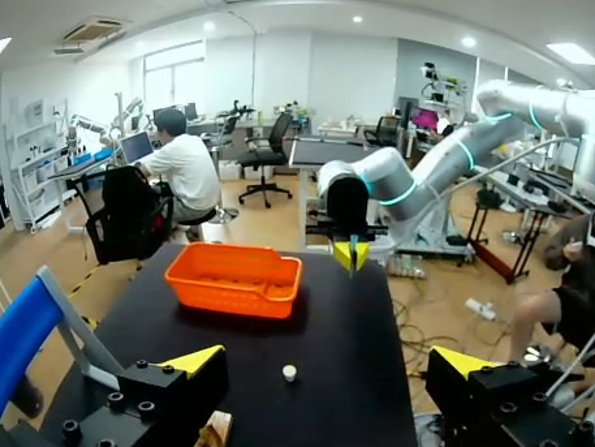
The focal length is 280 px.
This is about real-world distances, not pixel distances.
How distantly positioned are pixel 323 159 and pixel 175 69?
16.361ft

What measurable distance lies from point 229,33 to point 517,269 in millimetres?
5655

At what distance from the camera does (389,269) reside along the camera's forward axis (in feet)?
6.336

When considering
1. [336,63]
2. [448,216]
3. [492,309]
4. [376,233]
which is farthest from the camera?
[336,63]

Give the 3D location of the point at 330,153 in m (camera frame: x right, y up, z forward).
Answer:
(0.240, 0.540, 2.061)

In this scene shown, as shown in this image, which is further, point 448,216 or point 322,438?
point 448,216

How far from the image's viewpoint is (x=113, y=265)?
203.5cm

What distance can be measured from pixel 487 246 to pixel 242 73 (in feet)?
16.173

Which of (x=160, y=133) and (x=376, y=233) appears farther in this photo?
(x=160, y=133)

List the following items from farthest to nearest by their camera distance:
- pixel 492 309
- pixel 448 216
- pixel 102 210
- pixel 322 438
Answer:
pixel 448 216 > pixel 492 309 > pixel 102 210 > pixel 322 438

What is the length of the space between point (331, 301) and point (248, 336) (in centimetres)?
21.0

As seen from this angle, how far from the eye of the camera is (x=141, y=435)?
1.75 inches

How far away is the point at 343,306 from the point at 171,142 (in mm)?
1719

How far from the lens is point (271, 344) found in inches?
19.78

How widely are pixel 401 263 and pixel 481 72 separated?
4855 mm

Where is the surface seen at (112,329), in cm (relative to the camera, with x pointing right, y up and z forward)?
(-43.9, -22.8, 50.4)

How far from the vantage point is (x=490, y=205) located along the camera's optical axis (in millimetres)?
3078

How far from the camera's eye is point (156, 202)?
1.437m

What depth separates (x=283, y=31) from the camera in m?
4.233

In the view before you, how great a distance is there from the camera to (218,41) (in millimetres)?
4430

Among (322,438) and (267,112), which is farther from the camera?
(267,112)

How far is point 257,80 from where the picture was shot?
4.713 metres

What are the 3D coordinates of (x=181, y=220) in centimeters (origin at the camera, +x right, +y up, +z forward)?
(-84.5, 3.2, 189.5)
